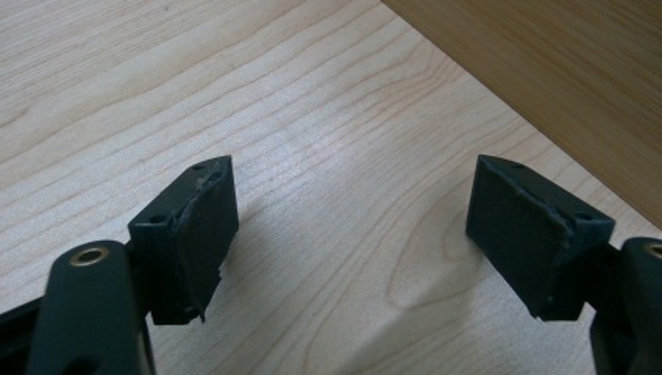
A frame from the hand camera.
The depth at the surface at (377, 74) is 0.128 meters.
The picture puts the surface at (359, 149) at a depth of 0.114 meters.
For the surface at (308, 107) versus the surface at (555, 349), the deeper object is the surface at (308, 107).
